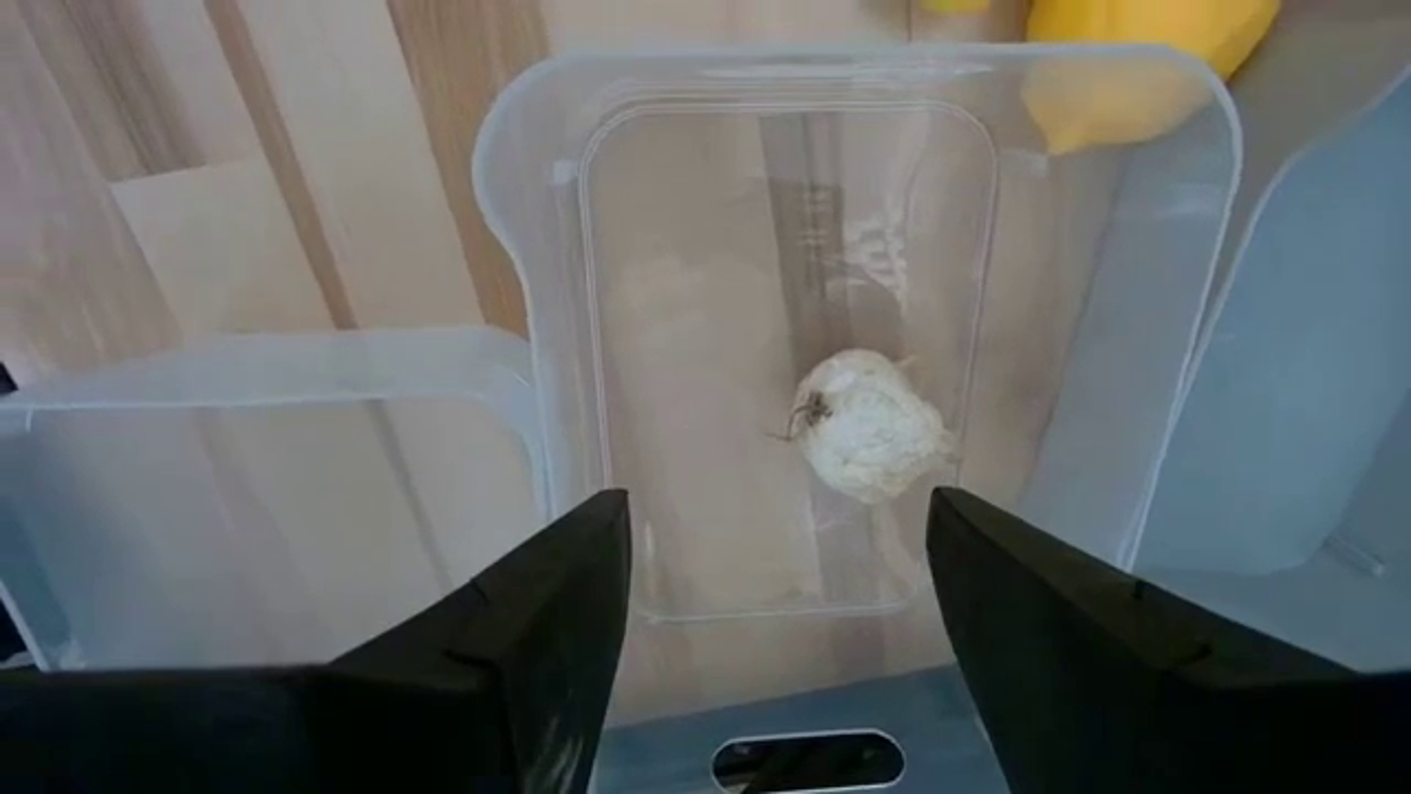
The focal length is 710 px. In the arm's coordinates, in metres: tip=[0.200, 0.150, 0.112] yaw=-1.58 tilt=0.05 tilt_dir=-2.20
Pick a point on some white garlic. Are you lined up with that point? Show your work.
White garlic: pixel (869, 433)
Going straight down, the gripper lands at: (730, 315)
Gap right in the image ≈ 0.035 m
Gap up in the image ≈ -0.023 m
Image right, in the arm's axes = (cos(yaw), sin(yaw)) = (cos(-1.58), sin(-1.58)) = (-0.009, -1.000)
Image up, in the arm's axes = (-sin(yaw), cos(yaw)) = (1.000, -0.009)
Move = gap right · image right + gap up · image up = 0.035 · (-0.009, -1.000) + (-0.023) · (1.000, -0.009) = (-0.023, -0.035) m
Target = tip + move = (0.200, 0.150) + (-0.023, -0.035) = (0.177, 0.115) m
Length of the move = √((-0.023)² + (-0.035)²) = 0.042 m
Lined up (within 0.02 m)? 0.042 ≥ 0.02, so no
